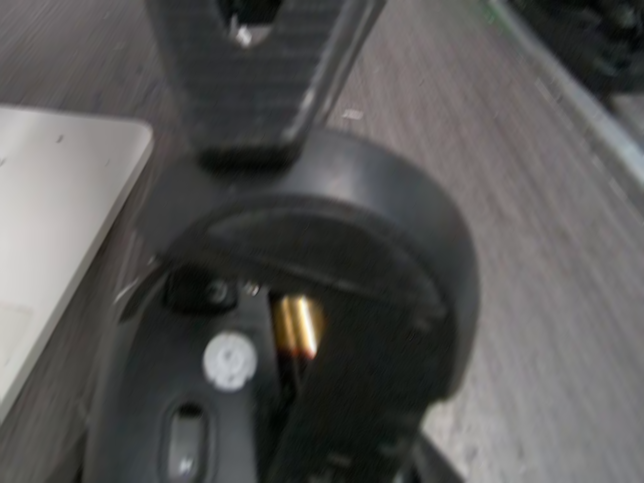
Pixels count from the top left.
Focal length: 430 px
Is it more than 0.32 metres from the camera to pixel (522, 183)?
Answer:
No.
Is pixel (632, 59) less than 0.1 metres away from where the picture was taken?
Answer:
No.
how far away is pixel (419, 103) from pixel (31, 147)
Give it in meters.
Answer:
0.174 metres or so.
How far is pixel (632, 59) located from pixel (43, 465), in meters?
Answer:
Best guess: 0.290 metres.
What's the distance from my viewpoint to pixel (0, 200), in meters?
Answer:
About 0.134 metres from the camera.
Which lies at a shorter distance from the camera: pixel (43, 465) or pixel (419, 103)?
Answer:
The nearer one is pixel (43, 465).
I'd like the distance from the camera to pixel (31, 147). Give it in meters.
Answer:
0.152 metres.
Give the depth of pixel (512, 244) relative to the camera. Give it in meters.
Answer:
Estimated at 0.164 metres.
